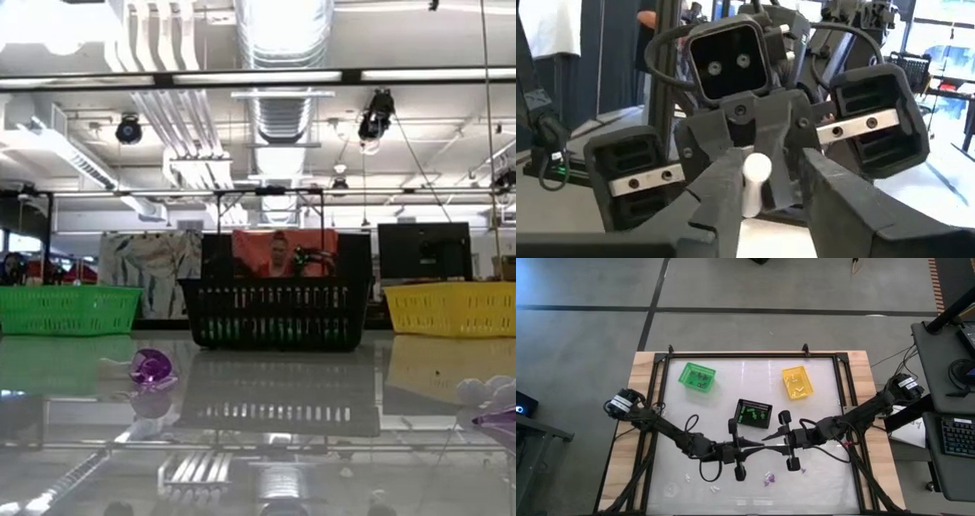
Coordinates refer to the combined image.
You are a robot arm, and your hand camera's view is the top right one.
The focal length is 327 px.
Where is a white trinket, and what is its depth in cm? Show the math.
Position in the image: (756, 172)
Edge pixels: (756, 215), (757, 153)
Apparent size = sqrt((757 - 756)^2 + (215 - 153)^2) = 62 px
True size: about 2.1 cm
Depth = focal length * true size / apparent size = 327 * 2.1 / 62 = 11.1 cm
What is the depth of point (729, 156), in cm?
9.8
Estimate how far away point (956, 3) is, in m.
4.052
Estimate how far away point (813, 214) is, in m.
0.092
